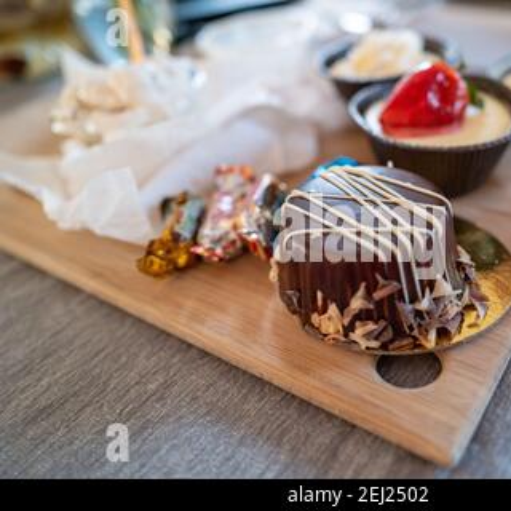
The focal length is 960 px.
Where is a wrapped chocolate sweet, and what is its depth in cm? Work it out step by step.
Position in the image: (225, 214)
Edges: (213, 261), (238, 165)
Size in pixels = √((238 − 213)² + (261 − 165)²) = 99 px
Physical size ≈ 3.9 cm
Distance = focal length × physical size / size in pixels = 960 × 3.9 / 99 = 37.8 cm
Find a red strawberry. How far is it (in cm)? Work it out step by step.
Position in the image: (427, 102)
Edges: (382, 126), (463, 82)
Size in pixels = √((463 − 382)² + (126 − 82)²) = 92 px
Physical size ≈ 3.8 cm
Distance = focal length × physical size / size in pixels = 960 × 3.8 / 92 = 39.7 cm
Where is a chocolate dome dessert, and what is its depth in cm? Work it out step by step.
Position in the image: (374, 259)
Edges: (285, 203), (479, 318)
Size in pixels = √((479 − 285)² + (318 − 203)²) = 226 px
Physical size ≈ 7.8 cm
Distance = focal length × physical size / size in pixels = 960 × 7.8 / 226 = 33.1 cm
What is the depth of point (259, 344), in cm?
34.1
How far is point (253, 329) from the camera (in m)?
0.347
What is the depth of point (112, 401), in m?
0.333
